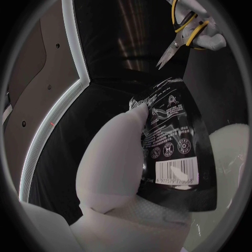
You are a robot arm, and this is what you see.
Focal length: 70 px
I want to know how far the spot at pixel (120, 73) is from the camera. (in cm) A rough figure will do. 105cm
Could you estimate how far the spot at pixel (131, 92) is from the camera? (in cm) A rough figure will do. 99cm
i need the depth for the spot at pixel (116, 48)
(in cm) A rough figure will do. 79cm
